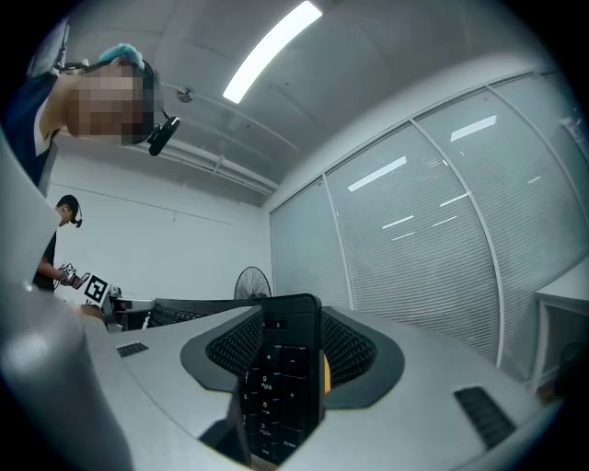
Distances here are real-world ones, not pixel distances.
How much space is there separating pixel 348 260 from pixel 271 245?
2.441 ft

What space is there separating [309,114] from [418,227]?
47.67 inches

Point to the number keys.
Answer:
(275,386)

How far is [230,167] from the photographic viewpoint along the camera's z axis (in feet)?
4.40

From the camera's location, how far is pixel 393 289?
48.1 cm

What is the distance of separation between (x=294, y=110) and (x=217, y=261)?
165.0cm

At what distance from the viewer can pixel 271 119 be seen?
1.20 metres

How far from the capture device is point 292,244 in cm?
97.3

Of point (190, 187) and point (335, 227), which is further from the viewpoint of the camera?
point (190, 187)

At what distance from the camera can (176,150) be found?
1.04 m

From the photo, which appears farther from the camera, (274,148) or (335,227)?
(274,148)

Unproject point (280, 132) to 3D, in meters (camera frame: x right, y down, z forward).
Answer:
(-0.153, -1.124, 1.289)

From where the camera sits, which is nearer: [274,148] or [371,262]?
[371,262]

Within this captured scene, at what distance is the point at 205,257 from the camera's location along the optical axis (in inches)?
45.85

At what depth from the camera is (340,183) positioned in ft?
2.32

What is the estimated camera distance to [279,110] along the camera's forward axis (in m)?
1.12

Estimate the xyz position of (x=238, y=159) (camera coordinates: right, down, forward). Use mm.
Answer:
(-727, -1005, 1615)

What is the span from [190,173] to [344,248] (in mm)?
1682
